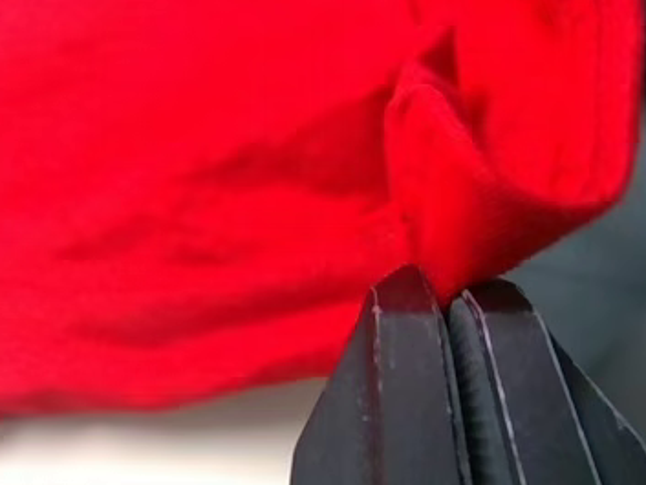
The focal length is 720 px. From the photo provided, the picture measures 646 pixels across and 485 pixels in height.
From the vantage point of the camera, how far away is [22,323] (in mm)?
144

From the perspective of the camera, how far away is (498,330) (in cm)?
7.3

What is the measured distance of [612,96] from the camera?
82 millimetres

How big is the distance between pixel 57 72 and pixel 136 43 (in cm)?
2.0

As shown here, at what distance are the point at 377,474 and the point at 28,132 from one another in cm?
13.7

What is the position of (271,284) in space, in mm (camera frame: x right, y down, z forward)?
(-8, 7, 121)

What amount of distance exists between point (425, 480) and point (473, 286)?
27 mm

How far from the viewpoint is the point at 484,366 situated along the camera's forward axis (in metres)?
0.07

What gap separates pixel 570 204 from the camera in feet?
0.25

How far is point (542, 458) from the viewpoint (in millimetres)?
60

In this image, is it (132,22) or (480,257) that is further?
(132,22)

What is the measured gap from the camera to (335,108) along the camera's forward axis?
5.05 inches

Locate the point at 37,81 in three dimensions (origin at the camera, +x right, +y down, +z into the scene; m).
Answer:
(-0.068, -0.038, 0.173)

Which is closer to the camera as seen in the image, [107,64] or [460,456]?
[460,456]

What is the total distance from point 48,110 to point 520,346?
0.443 feet

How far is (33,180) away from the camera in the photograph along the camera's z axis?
0.529 ft

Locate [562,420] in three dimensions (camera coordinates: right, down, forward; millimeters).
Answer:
(21, 16, 63)

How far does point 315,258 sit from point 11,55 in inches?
4.21

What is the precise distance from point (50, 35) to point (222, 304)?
0.09 m

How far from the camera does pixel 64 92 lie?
6.67 inches
